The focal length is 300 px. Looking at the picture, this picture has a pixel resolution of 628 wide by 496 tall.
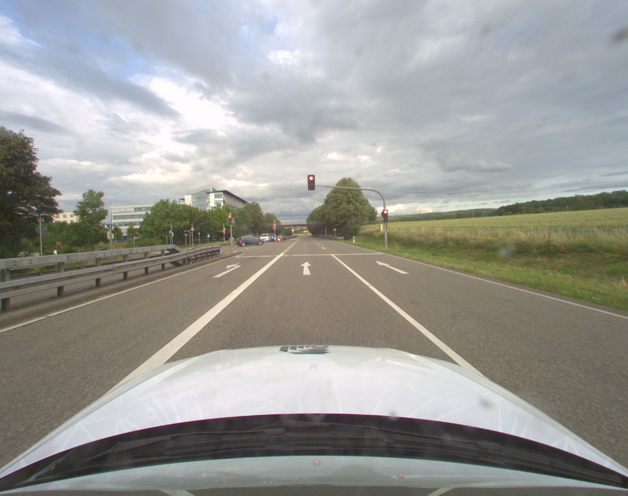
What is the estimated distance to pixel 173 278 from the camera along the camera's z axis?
10774mm

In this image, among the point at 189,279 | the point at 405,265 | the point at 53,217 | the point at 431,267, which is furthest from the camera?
the point at 53,217

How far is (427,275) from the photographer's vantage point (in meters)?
10.4

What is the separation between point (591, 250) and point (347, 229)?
5261 cm

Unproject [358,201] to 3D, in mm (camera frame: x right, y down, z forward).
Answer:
(9607, -10030, 65726)

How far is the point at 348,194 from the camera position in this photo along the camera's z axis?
63438mm

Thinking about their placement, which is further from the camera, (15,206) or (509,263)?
(15,206)

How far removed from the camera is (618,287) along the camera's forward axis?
25.8ft

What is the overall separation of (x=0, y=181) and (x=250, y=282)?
1658cm

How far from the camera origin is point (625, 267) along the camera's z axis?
32.2ft

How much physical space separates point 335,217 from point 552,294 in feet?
186

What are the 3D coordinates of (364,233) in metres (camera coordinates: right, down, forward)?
(9.11, -2.69, 54.70)

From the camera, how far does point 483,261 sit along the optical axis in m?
15.7

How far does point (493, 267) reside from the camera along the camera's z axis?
12466 mm

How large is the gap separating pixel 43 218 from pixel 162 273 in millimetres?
15543

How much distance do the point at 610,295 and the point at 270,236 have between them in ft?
196

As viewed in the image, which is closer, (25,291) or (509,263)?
(25,291)

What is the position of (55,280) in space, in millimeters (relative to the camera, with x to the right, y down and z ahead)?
(-5892, 733, 6579)

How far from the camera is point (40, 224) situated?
17.1 m

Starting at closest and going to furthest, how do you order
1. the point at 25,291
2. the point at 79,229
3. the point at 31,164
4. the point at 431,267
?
the point at 25,291 → the point at 431,267 → the point at 31,164 → the point at 79,229

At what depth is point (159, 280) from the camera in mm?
10154

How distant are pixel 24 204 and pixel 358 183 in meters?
58.7
